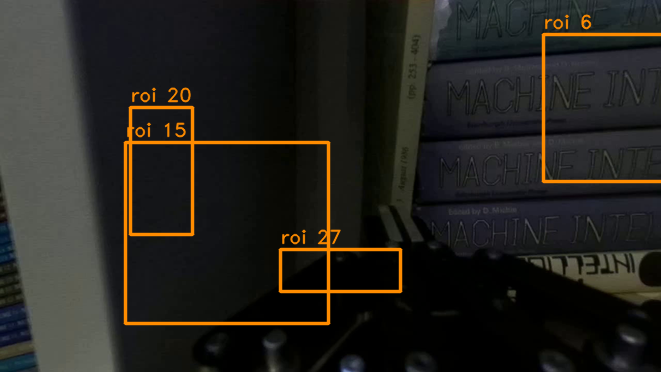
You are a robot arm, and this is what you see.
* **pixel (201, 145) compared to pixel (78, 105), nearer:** pixel (78, 105)
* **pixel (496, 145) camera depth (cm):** 20.8
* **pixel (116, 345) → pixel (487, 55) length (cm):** 21.3
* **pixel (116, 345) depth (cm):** 9.7
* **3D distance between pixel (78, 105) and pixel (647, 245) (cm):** 29.1
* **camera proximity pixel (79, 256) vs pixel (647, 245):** pixel (79, 256)
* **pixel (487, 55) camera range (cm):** 19.7
